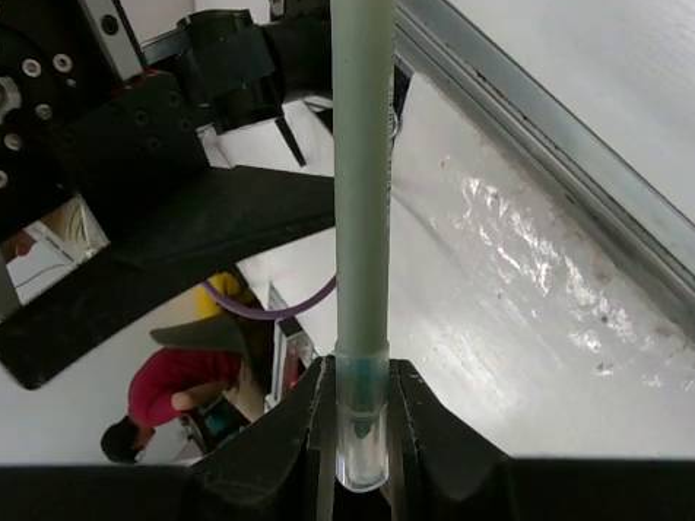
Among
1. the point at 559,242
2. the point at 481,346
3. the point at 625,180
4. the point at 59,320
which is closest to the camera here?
the point at 59,320

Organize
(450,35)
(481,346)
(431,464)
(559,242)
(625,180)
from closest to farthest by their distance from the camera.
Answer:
(431,464), (625,180), (559,242), (450,35), (481,346)

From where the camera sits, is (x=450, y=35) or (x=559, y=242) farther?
(x=450, y=35)

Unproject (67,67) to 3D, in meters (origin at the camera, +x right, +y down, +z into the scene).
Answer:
(-0.086, -0.059, 0.181)

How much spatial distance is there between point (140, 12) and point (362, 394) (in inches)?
27.55

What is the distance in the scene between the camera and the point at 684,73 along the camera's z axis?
25.2 centimetres

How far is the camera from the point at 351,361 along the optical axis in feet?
0.41

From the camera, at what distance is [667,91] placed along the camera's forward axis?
26.1cm

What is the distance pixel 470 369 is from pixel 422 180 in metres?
0.17

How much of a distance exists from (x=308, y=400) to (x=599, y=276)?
0.28 metres

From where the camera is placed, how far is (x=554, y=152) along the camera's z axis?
0.34 m

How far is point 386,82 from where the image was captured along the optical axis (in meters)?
0.11

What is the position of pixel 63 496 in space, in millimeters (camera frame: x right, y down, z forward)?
(-16, 14, 32)

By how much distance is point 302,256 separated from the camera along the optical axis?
73.3 cm

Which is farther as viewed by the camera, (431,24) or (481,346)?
(481,346)

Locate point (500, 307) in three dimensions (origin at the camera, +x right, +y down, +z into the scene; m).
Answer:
(0.114, 0.035, 0.424)

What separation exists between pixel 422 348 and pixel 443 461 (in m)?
0.48

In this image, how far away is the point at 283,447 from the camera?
3.28 inches

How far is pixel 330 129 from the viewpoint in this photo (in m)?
0.51

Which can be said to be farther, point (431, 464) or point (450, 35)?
point (450, 35)

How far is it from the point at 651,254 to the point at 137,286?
0.873 feet

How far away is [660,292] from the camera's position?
0.31 metres

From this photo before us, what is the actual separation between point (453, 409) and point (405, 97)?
292 millimetres
